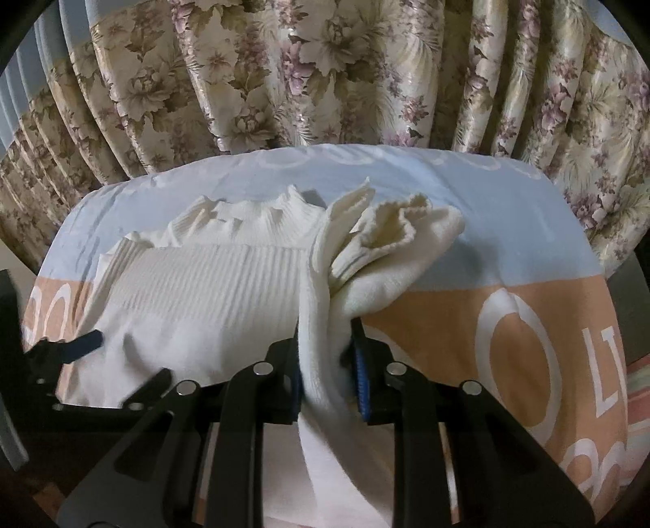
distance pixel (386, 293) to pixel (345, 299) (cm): 2
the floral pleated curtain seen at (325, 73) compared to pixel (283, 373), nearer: pixel (283, 373)
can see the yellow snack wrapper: False
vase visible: False
